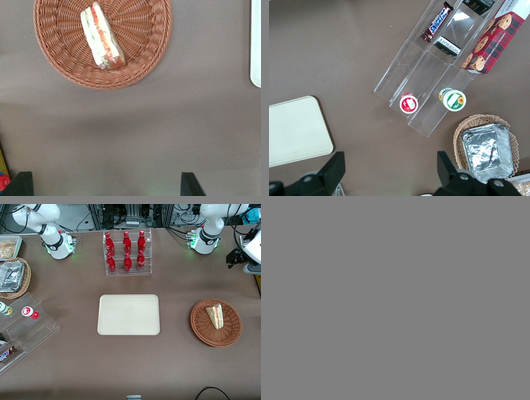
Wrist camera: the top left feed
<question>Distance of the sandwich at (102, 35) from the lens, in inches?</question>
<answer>19.9in</answer>
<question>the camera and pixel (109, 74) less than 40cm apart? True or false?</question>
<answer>False</answer>
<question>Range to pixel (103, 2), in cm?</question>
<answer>55.9cm</answer>
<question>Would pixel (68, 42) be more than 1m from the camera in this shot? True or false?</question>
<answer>False</answer>
